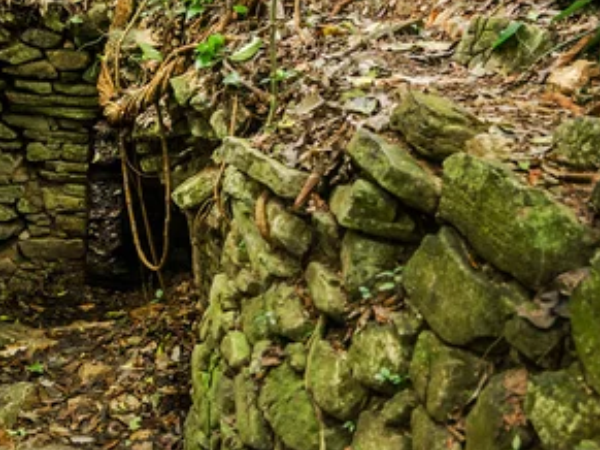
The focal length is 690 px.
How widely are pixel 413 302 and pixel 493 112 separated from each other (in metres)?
0.92

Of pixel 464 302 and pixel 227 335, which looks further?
pixel 227 335

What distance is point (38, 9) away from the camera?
608cm

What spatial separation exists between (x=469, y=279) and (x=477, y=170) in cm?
34

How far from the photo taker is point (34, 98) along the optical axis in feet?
20.6

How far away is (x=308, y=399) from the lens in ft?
9.20

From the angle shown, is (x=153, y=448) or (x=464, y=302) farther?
(x=153, y=448)

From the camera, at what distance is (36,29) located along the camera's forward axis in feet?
20.1

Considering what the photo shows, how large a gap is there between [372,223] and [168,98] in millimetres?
3030

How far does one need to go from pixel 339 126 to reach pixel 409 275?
943 millimetres

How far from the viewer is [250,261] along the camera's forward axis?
3.50m

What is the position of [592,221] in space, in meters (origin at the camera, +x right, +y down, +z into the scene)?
(0.80, -0.01, 1.87)

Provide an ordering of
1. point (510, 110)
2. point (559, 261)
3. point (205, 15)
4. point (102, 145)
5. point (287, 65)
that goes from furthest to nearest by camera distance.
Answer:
point (102, 145) > point (205, 15) > point (287, 65) > point (510, 110) > point (559, 261)

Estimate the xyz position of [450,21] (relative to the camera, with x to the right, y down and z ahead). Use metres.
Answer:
(0.88, -1.18, 4.07)

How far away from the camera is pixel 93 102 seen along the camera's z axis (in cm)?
641

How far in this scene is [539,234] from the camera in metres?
1.88

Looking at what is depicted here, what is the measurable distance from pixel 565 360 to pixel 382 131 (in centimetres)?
127

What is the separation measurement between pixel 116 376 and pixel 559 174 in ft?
12.3

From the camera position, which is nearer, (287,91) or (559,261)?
(559,261)

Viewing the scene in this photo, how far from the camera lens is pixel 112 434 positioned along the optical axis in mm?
4333

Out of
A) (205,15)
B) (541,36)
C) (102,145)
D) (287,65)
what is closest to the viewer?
(541,36)

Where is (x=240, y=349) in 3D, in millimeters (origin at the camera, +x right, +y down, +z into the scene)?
(-296, 625, 3454)

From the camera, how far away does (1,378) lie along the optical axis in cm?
488
